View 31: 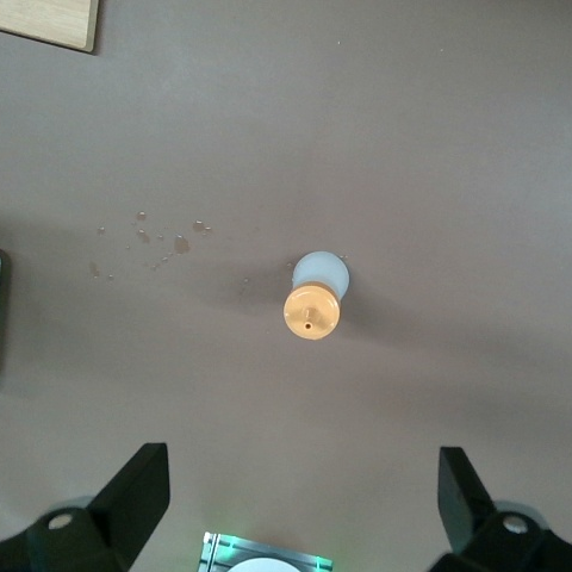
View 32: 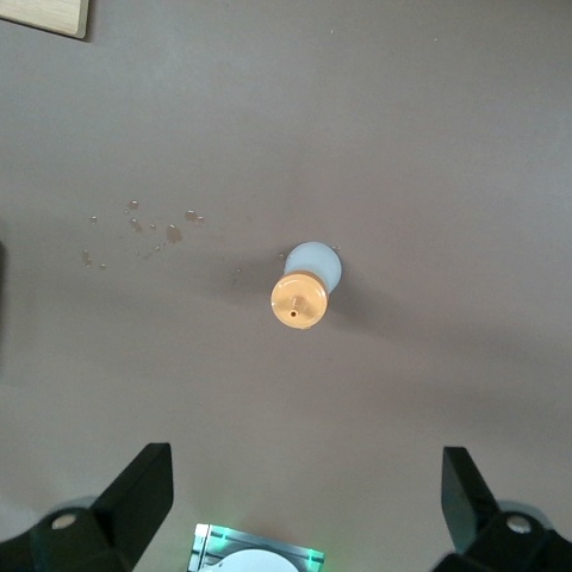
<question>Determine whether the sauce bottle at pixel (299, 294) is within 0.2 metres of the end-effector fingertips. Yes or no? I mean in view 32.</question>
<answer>No</answer>
